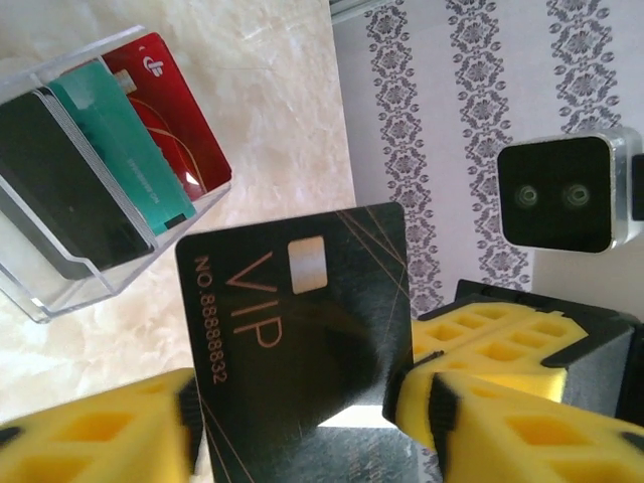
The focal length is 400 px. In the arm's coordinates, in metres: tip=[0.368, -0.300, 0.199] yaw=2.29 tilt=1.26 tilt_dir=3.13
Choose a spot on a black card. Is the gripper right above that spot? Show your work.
Black card: pixel (302, 332)
Going straight down, the gripper lands at: (318, 389)
Gap right in the image ≈ -0.012 m
Gap up in the image ≈ 0.012 m
Image right, in the arm's axes = (cos(yaw), sin(yaw)) = (cos(2.29), sin(2.29)) = (-0.659, 0.752)
Image up, in the arm's axes = (-sin(yaw), cos(yaw)) = (-0.752, -0.659)
Move = gap right × image right + gap up × image up = -0.012 × (-0.659, 0.752) + 0.012 × (-0.752, -0.659) = (-0.001, -0.017) m
Goal = tip + move = (0.368, -0.300) + (-0.001, -0.017) = (0.367, -0.317) m
Distance to move = √((-0.001)² + (-0.017)²) = 0.017 m
Lined up (within 0.02 m)? 0.017 < 0.02, so yes
